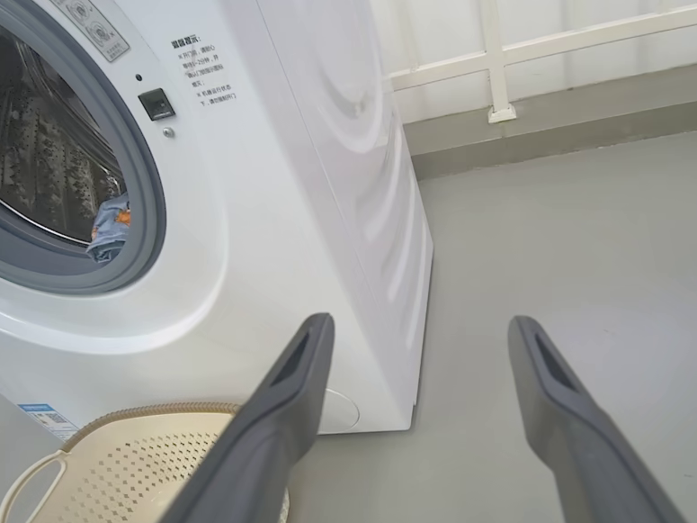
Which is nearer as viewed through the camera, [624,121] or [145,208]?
[145,208]

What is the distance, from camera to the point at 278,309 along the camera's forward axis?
0.438 m

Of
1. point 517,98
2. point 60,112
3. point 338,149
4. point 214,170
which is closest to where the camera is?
point 214,170

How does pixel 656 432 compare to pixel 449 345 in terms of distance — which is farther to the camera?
pixel 449 345

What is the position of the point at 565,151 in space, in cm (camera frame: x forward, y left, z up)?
(93.5, -49.0, 24.8)

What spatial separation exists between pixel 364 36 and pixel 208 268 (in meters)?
0.338

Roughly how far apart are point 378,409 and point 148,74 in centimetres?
39.6

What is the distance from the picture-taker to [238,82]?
0.311 metres

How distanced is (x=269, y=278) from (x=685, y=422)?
454 millimetres

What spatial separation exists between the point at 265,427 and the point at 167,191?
0.374 meters

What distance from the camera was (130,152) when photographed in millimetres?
385

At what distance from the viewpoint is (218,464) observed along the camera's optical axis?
0.215ft

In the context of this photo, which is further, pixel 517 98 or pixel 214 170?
pixel 517 98

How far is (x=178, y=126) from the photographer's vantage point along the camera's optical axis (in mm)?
360

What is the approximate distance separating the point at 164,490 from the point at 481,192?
768 millimetres

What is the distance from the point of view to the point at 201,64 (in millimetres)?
309

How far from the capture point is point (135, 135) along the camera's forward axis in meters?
0.377

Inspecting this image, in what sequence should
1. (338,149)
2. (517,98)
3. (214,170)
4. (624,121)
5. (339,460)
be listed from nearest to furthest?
(214,170) → (338,149) → (339,460) → (624,121) → (517,98)

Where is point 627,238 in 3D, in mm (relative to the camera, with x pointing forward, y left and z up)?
(664, -456, 38)

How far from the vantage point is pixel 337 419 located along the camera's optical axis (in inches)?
21.38

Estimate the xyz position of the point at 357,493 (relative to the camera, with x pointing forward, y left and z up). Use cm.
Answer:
(51.3, -1.3, -26.7)

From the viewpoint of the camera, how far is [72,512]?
558 millimetres

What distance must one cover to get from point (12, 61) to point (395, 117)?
0.514 m
